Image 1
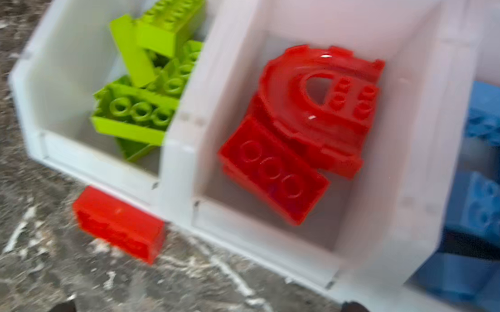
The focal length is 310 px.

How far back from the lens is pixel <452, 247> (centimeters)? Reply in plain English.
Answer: Its depth is about 21.1 centimeters.
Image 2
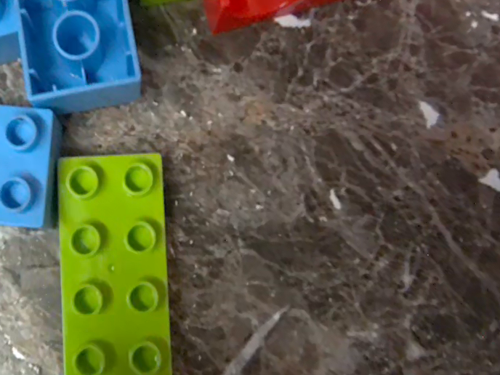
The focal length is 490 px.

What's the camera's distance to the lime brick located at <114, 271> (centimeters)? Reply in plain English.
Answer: The depth is 13.8 centimeters.
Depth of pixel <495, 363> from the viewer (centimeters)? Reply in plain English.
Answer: 17.3 centimeters.
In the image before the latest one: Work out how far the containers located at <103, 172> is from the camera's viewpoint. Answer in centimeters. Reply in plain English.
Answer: The depth is 19.9 centimeters.
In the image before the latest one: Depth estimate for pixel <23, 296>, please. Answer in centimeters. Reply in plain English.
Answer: Around 21.5 centimeters.
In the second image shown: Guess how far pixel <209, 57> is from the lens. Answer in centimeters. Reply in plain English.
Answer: Depth: 16.2 centimeters.
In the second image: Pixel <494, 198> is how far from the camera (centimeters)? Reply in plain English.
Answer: The depth is 17.8 centimeters.
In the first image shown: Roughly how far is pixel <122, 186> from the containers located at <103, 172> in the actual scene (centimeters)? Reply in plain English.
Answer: Best guess: 1.6 centimeters.
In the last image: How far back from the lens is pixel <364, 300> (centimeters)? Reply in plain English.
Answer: About 16.5 centimeters from the camera.
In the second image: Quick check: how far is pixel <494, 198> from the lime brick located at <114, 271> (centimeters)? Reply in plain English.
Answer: It's about 12.2 centimeters.
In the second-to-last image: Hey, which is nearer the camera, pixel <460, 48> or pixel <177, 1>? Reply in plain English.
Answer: Should be pixel <460, 48>.
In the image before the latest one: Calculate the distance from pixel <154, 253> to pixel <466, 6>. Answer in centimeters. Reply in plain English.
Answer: They're about 23.7 centimeters apart.
